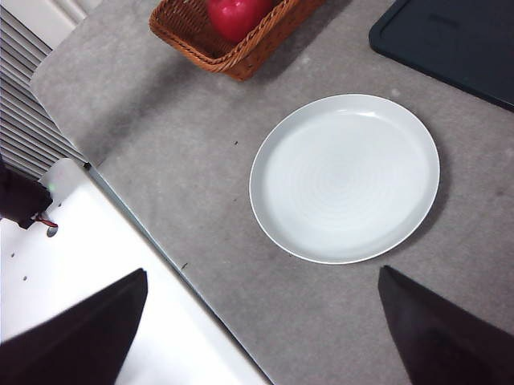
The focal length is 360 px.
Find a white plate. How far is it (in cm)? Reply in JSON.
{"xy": [345, 177], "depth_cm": 37.0}
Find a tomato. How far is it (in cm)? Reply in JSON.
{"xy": [238, 14], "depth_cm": 44.9}
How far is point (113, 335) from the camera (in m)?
0.100
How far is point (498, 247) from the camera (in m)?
0.299
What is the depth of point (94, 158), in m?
0.531
